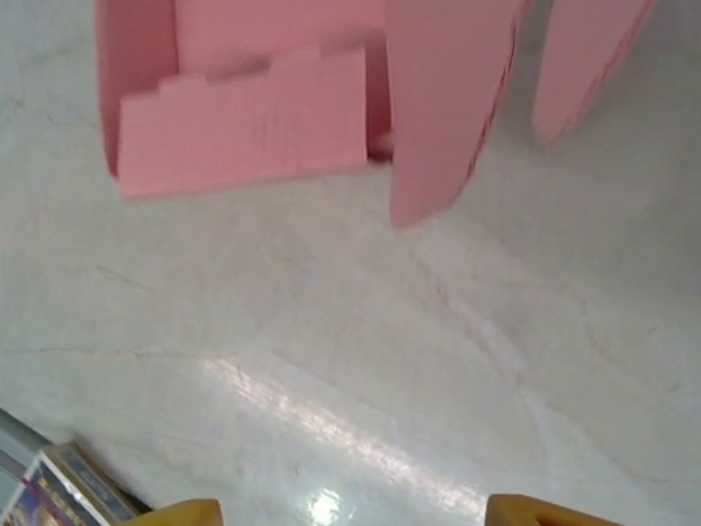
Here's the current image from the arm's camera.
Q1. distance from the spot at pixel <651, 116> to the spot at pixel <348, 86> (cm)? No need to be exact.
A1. around 10 cm

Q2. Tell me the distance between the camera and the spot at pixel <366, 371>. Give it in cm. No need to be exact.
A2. around 24 cm

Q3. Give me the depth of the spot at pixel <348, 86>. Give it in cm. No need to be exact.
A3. around 20 cm

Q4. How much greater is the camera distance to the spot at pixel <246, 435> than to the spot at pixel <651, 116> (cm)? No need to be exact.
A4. around 5 cm

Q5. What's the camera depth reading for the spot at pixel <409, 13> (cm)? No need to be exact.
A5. around 23 cm

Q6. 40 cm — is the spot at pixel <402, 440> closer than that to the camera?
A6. yep

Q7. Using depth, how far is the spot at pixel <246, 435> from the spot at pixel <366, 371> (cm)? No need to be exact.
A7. around 6 cm

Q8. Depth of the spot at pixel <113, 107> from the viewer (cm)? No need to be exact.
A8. around 24 cm

